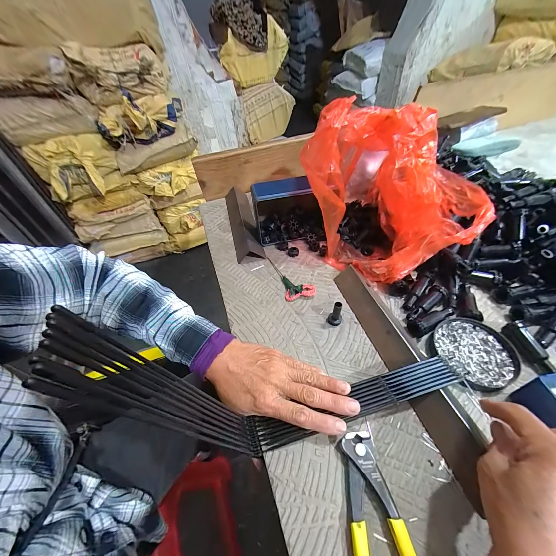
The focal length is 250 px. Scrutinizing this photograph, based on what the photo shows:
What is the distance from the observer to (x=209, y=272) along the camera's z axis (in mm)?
1614

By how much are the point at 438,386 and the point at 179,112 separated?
7.157 feet

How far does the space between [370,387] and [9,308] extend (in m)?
0.35

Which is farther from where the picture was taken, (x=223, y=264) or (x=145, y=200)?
(x=145, y=200)

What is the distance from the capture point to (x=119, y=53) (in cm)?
121.2

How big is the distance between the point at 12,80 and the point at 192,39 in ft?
4.08

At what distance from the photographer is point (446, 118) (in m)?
0.64

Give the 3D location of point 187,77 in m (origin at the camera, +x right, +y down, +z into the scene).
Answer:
(-0.666, -1.471, 1.830)

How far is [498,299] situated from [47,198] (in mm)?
1982

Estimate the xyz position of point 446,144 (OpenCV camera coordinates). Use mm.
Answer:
(410, -325, 609)

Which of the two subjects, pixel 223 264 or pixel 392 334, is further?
pixel 223 264

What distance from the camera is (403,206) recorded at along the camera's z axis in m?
0.36

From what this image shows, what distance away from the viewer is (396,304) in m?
0.36

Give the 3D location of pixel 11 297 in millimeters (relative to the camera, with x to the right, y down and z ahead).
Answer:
(-240, 18, 226)

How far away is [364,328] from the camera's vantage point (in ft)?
1.09

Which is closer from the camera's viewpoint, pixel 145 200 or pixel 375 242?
pixel 375 242

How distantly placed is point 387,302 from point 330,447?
20.7cm

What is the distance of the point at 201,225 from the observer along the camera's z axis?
6.005 feet

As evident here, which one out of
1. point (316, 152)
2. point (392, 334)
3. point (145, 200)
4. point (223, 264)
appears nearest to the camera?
point (392, 334)

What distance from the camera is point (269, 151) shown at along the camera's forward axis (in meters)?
0.57

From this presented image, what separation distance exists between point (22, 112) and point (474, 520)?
193.1cm

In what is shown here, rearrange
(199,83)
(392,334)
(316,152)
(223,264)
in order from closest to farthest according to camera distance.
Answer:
1. (392,334)
2. (316,152)
3. (223,264)
4. (199,83)

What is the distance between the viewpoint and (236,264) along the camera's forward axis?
435 millimetres
